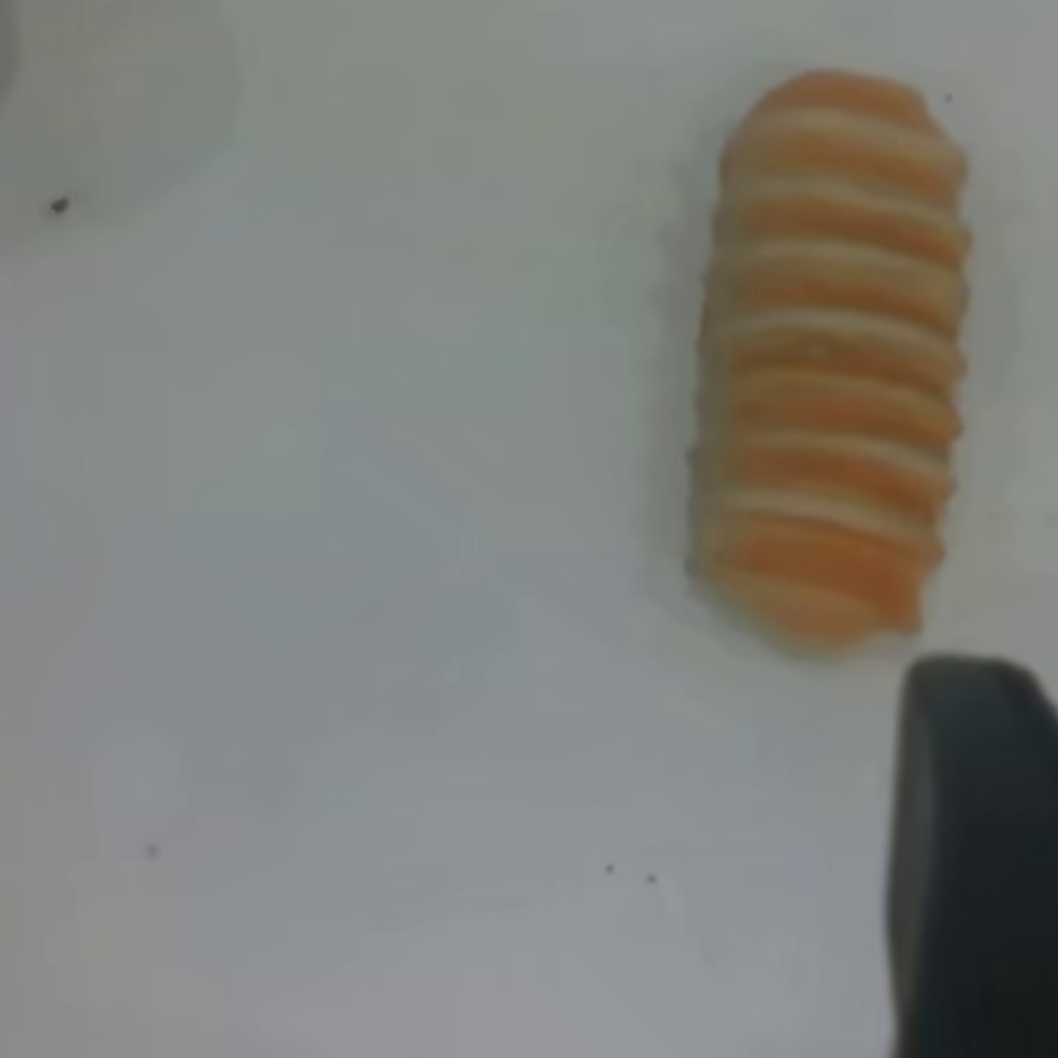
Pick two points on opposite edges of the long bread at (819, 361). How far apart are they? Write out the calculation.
Real size ≈ 6.5 cm
Edge pixels: (696, 355), (964, 369)
Size in the image = √((964 - 696)² + (369 - 355)²) = 268 px
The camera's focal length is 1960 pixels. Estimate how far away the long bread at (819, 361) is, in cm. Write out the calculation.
Depth = focal length × real size / size in the image = 1960 × 6.5 / 268 = 47.5 cm
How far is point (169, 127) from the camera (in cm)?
54.6
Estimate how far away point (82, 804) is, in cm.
47.0
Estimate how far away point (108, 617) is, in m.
0.49
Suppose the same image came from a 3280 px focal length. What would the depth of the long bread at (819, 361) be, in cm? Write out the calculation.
Depth = focal length × real size / size in the image = 3280 × 6.5 / 268 = 79.6 cm
